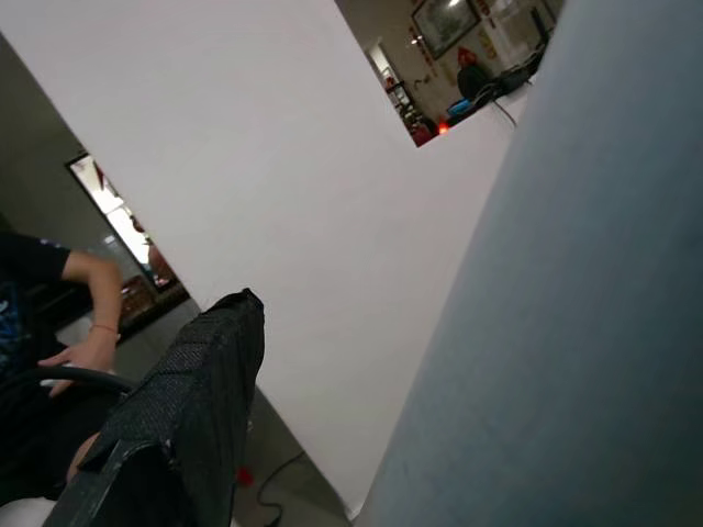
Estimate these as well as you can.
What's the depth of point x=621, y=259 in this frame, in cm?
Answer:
8.9 cm from the camera.
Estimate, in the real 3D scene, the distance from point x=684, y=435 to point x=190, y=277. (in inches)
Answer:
Around 45.0 in.
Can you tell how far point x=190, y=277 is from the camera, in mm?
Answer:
Roughly 1128 mm.
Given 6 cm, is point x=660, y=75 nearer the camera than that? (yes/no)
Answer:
no
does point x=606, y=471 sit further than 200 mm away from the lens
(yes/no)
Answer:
no
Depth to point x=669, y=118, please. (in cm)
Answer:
8.5 cm.
